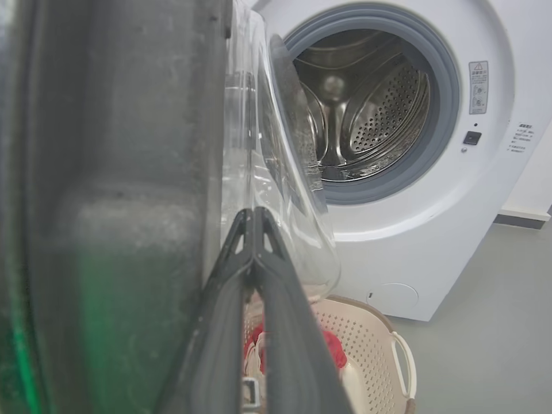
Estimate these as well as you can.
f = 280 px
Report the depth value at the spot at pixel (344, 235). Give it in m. The spot at pixel (344, 235) sits about 0.621 metres away.
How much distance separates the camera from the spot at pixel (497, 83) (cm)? The depth is 44.3 centimetres.
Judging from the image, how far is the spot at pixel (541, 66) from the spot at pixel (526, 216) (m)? About 1.034 metres apart.
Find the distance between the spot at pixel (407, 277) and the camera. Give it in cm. It's about 65.3 centimetres away.
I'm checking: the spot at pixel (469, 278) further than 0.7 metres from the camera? yes
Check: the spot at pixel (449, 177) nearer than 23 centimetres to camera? no
